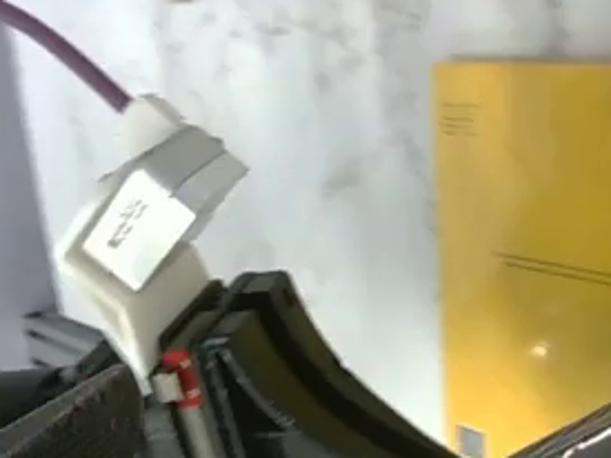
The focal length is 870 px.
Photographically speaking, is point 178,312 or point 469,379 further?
point 469,379

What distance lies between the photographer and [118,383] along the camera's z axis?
5.57 inches

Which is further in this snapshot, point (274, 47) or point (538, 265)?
point (274, 47)

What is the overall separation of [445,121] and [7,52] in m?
0.557

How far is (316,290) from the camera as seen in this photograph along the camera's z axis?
1.722ft

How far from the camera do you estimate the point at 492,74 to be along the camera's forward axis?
1.234 feet

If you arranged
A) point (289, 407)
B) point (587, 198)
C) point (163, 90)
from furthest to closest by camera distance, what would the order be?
point (163, 90)
point (587, 198)
point (289, 407)

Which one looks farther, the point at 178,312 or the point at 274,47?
the point at 274,47

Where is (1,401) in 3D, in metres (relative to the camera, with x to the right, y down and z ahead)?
(-0.104, 0.060, 0.309)

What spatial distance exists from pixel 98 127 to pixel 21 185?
212 millimetres

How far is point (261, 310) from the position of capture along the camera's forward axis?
0.299m

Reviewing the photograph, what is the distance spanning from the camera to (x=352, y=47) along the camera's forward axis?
1.497ft

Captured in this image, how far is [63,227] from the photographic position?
2.510 feet

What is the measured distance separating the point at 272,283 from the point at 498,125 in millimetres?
139

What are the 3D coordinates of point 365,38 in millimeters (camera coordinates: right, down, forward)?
(32, -97, 448)

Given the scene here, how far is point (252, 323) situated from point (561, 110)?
163 millimetres

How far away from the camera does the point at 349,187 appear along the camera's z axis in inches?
19.00

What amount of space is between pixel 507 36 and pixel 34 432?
31.7cm

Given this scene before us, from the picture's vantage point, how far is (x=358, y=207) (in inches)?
18.94

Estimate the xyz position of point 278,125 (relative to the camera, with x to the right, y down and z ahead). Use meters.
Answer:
(-0.014, -0.060, 0.517)

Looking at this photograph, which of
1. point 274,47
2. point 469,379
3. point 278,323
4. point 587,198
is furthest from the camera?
point 274,47

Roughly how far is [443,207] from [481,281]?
0.130 ft

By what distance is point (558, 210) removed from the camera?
0.363 meters
